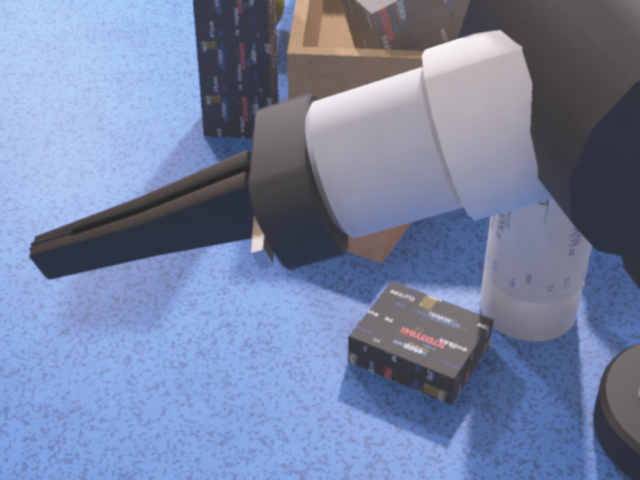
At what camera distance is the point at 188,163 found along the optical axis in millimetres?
1019

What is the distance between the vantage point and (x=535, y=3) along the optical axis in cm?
42.6

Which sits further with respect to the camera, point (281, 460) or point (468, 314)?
point (468, 314)

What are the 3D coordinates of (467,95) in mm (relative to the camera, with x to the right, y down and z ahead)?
(56, -55, 425)

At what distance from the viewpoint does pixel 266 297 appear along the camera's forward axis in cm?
88.3

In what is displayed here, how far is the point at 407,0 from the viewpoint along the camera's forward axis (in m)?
0.945

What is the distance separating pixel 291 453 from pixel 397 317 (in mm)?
133

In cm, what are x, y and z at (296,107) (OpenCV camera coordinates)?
(-1.0, -5.7, 47.6)

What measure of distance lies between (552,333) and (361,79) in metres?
0.272

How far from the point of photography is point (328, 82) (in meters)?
0.952

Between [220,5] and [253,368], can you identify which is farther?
[220,5]

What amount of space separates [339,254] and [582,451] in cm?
37.8

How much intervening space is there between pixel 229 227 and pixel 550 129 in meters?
0.149

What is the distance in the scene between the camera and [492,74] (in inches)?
16.70

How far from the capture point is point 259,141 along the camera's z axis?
468mm

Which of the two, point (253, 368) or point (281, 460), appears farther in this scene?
point (253, 368)

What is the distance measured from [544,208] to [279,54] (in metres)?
0.479

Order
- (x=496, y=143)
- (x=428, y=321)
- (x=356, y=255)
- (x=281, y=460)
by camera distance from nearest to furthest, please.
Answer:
(x=496, y=143), (x=281, y=460), (x=428, y=321), (x=356, y=255)

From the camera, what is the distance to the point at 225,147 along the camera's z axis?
40.87 inches

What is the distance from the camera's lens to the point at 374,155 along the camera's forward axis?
44.0 centimetres

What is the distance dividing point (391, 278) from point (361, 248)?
0.120 feet

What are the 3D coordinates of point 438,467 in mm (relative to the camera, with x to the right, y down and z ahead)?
(81, 155, 756)

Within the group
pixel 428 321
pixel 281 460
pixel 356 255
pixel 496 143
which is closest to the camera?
pixel 496 143
